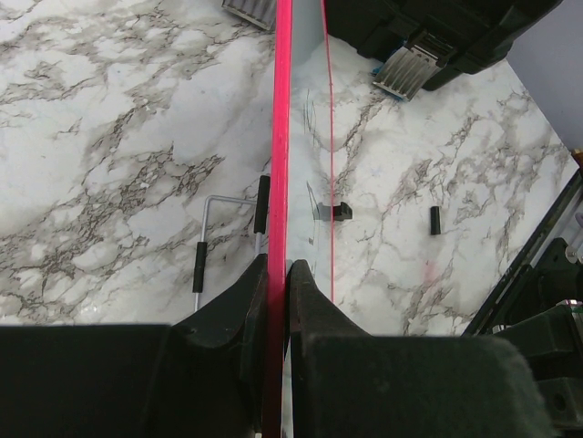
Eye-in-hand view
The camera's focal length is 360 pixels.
So how far away from us is the surface at (246, 149) in this picture?
A: 0.09 m
B: 0.42 m
C: 0.19 m
D: 0.92 m
B

So how far away from us is the surface at (528, 305) in this picture?
A: 0.53 m
B: 0.90 m
C: 0.19 m
D: 0.32 m
A

So how far away from us is the surface at (229, 382) in this picture?
A: 0.04 m
B: 0.06 m
B

So how far away from us is the surface at (103, 312) in this picture?
A: 0.33 m
B: 0.54 m
A

So how far away from us is the surface at (463, 163) in this picture?
A: 0.37 m
B: 0.81 m
C: 0.55 m
C

